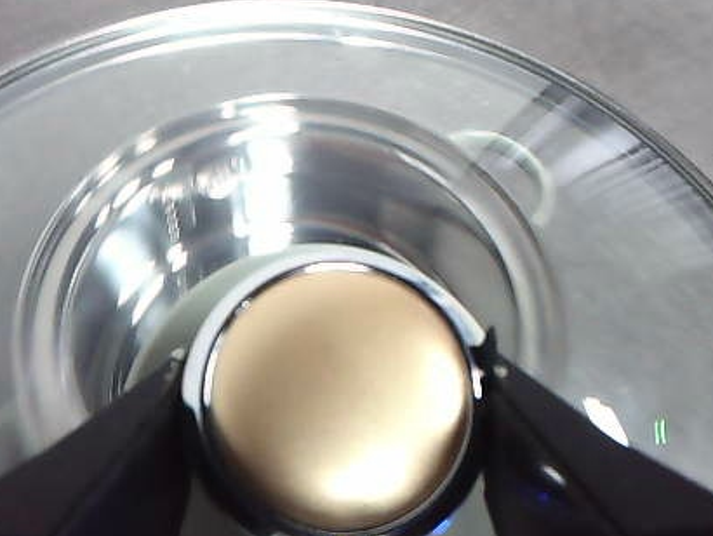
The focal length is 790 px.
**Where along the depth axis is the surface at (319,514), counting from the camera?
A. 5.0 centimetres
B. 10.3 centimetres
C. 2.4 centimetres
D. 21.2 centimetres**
B

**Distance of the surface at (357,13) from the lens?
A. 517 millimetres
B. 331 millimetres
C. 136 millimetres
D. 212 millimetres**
D

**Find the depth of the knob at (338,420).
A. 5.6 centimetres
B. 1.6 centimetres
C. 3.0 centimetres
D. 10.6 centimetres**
D

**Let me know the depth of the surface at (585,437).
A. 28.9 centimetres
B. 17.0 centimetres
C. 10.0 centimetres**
C

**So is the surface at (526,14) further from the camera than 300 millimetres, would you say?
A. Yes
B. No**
A

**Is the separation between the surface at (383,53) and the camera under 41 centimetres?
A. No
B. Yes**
B

